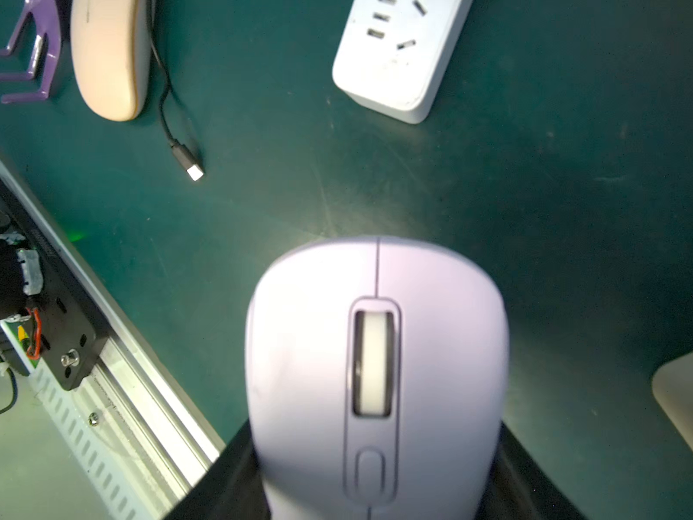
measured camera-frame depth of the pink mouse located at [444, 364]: 60 mm
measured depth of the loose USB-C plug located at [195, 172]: 195 mm
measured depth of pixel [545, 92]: 120 mm
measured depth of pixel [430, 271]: 63 mm
